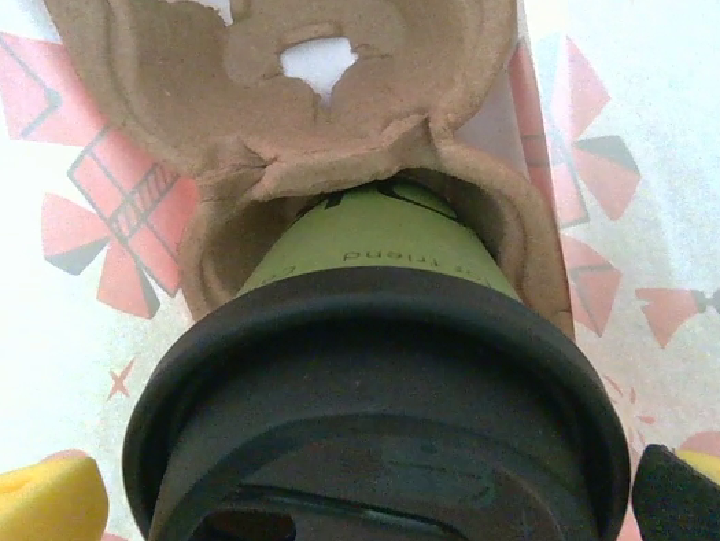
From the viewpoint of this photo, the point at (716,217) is 167 mm away.
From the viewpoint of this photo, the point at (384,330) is 90 mm away.
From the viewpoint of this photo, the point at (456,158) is 142 mm away.
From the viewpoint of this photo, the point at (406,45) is 168 mm away.
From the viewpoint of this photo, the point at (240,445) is 80 mm away.
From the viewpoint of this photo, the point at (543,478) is 80 mm away.
